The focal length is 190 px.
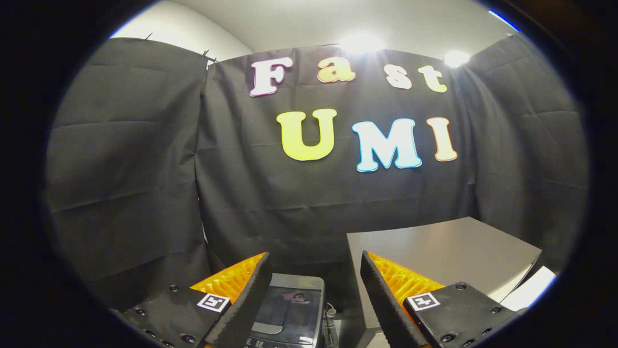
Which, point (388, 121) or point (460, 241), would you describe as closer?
point (460, 241)

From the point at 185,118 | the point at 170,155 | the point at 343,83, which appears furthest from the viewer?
the point at 343,83

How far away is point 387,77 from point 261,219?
1.20 metres

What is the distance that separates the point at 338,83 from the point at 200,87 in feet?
2.82

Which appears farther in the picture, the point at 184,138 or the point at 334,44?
the point at 334,44

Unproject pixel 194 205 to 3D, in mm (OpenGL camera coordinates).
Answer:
(-602, -177, -829)

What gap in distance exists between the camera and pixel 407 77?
0.90 m

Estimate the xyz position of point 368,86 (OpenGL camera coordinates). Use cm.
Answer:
(33.5, 58.8, -93.7)

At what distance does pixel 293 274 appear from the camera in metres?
0.94

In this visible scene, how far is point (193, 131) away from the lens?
2.894 ft

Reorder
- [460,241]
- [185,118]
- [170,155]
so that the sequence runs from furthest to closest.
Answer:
[185,118] → [170,155] → [460,241]

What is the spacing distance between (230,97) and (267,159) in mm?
498

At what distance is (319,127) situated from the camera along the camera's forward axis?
0.98m

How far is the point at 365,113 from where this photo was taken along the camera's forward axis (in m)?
0.94

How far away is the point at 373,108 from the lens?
0.93 meters

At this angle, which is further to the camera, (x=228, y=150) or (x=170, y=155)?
(x=228, y=150)

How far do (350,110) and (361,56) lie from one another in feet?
1.63

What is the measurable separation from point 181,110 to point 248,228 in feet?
2.81

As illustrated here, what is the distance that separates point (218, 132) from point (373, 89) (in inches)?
36.17

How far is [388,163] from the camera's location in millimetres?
904

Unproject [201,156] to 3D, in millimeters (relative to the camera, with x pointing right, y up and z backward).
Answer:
(-588, 117, -893)

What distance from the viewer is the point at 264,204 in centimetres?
95.6

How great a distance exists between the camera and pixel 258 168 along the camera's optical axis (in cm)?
96.6
